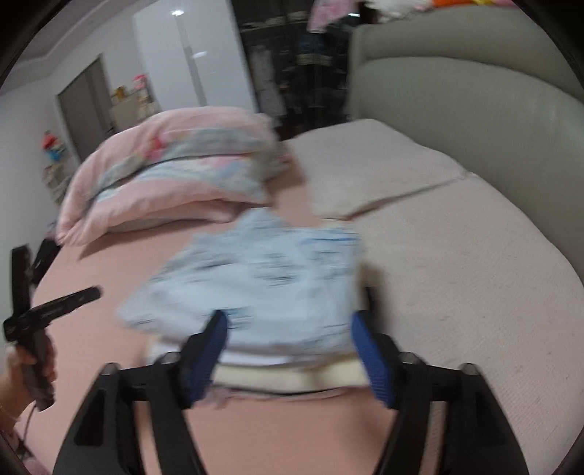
Find the distance between point x=474, y=247 and the camera. [cm]
30.6 cm.
So how far away from us is point x=481, y=237 in this picture? [cm]
31.1 cm.
How far away from the viewer does point x=298, y=224 sit? [cm]
52.6 cm.
How much is the distance from point x=481, y=237 to point x=402, y=333? [cm]
25.0 cm.
I'm trying to figure out how much farther back point x=108, y=189 is than point x=402, y=333. Any idea? [cm]
29.0 cm.
Need to know the nearer one: point x=336, y=310 or point x=315, y=267.
Point x=336, y=310.
From point x=474, y=247, how far is point x=108, y=189? [cm]
102.0 cm.
